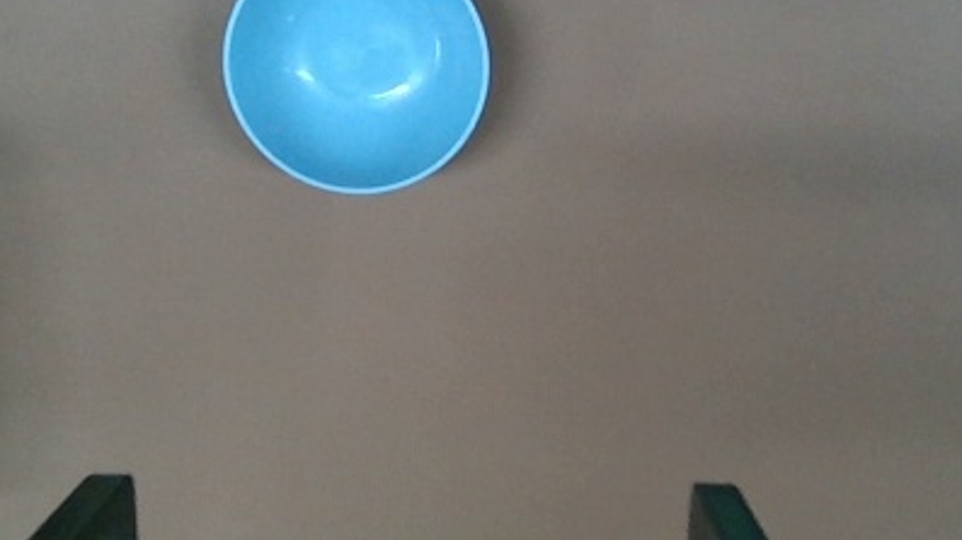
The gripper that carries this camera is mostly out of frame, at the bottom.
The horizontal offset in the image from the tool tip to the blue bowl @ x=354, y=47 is 56 mm to the left.
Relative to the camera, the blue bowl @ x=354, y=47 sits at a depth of 526 mm.
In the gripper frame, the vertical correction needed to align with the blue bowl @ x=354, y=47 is 103 mm up.
